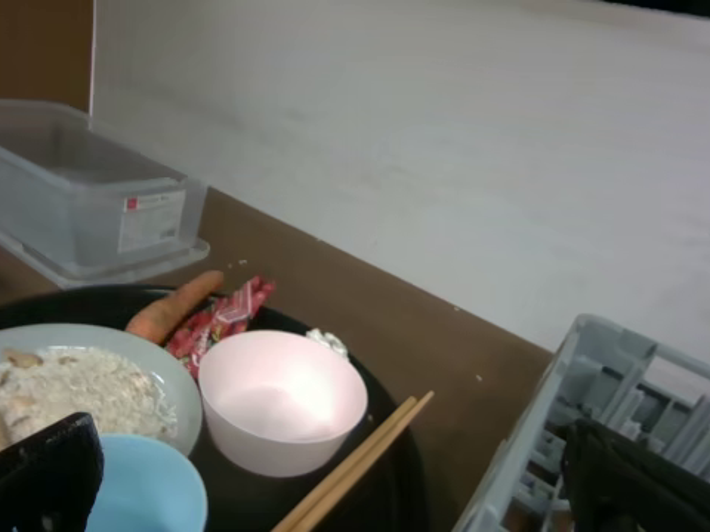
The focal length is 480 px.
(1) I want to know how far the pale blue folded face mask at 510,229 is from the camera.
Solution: no pale blue folded face mask in view
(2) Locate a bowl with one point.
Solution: 283,398
